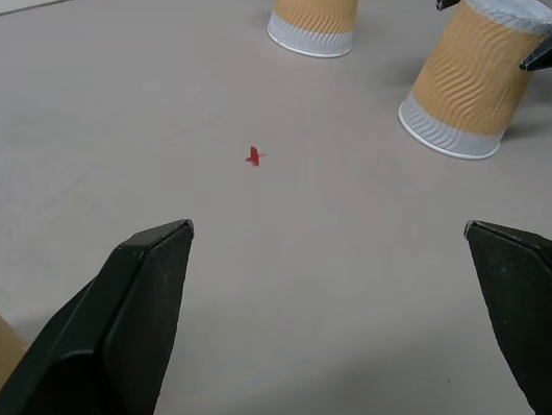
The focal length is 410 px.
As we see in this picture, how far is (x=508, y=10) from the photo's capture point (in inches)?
8.62

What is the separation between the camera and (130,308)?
0.067 m

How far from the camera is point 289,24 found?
32.1cm

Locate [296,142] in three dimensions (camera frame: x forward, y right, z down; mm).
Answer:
(248, 12, -39)

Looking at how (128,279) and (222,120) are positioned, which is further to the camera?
(222,120)

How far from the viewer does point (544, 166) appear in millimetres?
269

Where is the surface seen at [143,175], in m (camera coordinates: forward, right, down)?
(0.211, -0.067, -0.016)

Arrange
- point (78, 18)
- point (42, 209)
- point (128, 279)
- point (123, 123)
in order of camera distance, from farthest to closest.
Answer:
point (78, 18), point (123, 123), point (42, 209), point (128, 279)

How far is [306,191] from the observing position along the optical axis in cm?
21.9

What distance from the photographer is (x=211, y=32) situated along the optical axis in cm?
32.7

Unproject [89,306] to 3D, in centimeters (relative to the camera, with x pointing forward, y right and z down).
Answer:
(6.6, -3.0, 1.6)

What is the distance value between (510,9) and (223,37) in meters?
0.202

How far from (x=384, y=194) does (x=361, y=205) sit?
0.018 metres

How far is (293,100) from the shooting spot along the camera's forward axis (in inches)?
10.98

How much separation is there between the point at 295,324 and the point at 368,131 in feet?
0.494

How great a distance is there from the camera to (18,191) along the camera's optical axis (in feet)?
0.638

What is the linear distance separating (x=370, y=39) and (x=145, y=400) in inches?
14.26

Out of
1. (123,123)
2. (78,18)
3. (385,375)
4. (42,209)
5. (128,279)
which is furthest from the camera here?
(78,18)

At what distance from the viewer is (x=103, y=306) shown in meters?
0.065

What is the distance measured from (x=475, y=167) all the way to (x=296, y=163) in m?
0.118

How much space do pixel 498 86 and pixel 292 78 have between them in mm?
136

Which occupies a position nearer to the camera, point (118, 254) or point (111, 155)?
point (118, 254)
